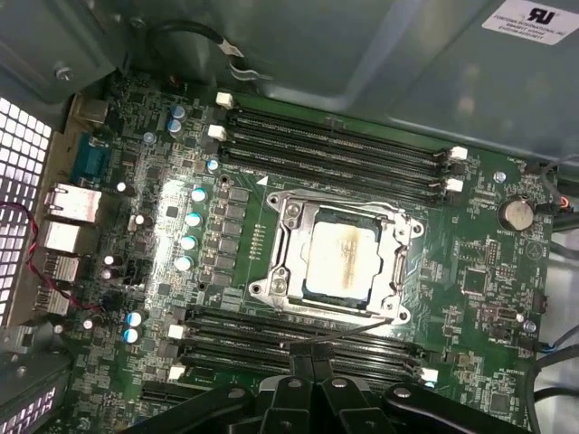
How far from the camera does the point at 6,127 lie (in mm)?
148

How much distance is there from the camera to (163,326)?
213 millimetres

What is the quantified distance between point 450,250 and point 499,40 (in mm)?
134

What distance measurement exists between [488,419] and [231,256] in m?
0.156

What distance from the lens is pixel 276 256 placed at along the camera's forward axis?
21.9 centimetres

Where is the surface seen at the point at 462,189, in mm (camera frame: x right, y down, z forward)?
(117, -22, 240)

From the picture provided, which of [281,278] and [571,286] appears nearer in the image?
[281,278]

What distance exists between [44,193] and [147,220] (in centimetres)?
5.3

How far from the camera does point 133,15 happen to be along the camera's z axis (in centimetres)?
16.7

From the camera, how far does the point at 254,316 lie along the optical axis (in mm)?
217

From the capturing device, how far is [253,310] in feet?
0.719

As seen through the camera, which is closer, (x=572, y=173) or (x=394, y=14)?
(x=394, y=14)

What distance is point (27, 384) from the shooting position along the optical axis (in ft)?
0.566

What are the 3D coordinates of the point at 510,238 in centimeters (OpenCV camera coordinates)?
(15.0, 1.1, 24.1)

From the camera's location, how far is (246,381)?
0.211 m

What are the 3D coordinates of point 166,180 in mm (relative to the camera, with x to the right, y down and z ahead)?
(-76, -25, 220)

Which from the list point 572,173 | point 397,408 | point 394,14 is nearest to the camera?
point 397,408

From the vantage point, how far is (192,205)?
8.67 inches

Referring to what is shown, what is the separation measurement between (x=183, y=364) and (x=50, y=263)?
9.3 centimetres

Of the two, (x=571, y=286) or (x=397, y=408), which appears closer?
(x=397, y=408)

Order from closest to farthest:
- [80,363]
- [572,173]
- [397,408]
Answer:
[397,408]
[80,363]
[572,173]

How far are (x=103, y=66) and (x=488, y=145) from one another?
23.3 cm

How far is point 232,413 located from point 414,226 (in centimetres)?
17.5
